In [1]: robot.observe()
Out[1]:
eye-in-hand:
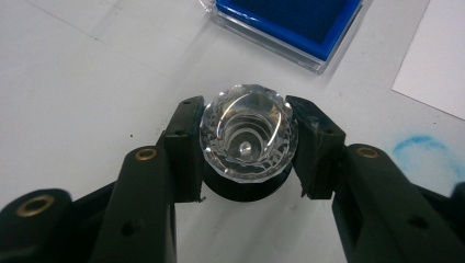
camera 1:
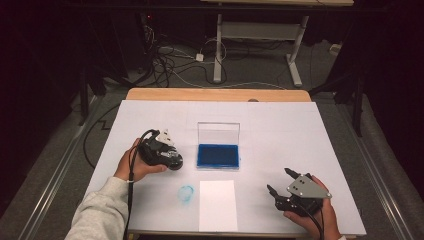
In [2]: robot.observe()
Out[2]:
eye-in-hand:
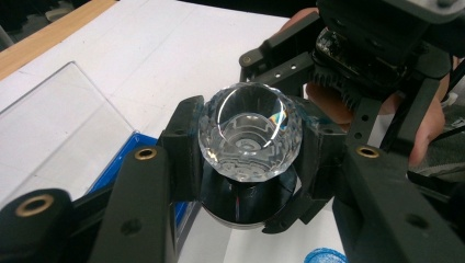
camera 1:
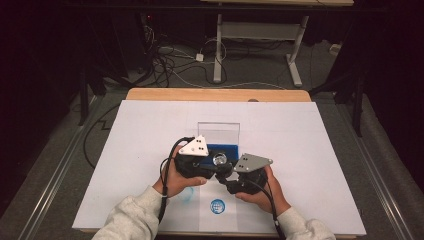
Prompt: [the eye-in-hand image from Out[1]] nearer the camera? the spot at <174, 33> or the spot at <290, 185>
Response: the spot at <290, 185>

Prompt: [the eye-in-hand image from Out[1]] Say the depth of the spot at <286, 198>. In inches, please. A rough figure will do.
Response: approximately 6 inches

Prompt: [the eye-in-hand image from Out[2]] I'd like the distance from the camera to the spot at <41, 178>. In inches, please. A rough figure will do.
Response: approximately 9 inches

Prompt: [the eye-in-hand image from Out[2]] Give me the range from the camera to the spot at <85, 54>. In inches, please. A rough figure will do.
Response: approximately 14 inches

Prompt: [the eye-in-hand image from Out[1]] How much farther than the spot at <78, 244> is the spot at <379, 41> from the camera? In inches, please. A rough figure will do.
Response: approximately 4 inches

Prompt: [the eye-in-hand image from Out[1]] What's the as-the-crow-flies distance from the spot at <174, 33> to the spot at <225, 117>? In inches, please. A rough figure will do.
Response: approximately 4 inches

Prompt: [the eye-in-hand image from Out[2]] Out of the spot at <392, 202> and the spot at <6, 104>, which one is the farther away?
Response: the spot at <6, 104>

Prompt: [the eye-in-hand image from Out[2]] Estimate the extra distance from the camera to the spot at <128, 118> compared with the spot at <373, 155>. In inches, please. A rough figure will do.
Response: approximately 8 inches

